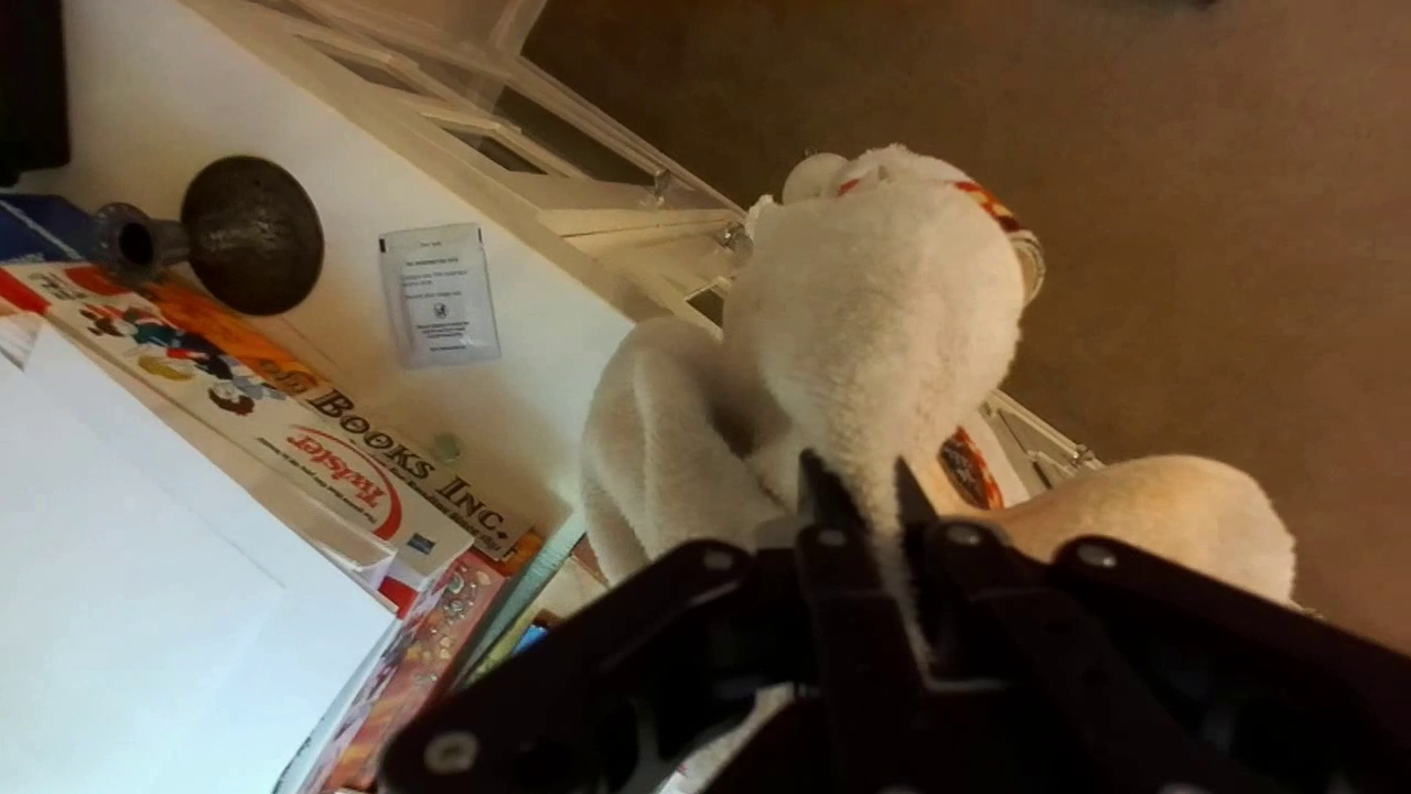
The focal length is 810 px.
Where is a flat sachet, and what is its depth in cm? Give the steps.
Position in the image: (441, 297)
Edge pixels: (427, 227), (449, 366)
Apparent size = √((449 − 427)² + (366 − 227)²) = 141 px
True size ≈ 8.1 cm
Distance = focal length × true size / apparent size = 810 × 8.1 / 141 = 46.5 cm
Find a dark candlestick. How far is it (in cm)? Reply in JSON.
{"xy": [255, 234], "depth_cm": 47.1}
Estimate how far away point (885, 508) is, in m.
0.14
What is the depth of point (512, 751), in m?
0.08
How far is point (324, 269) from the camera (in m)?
0.48
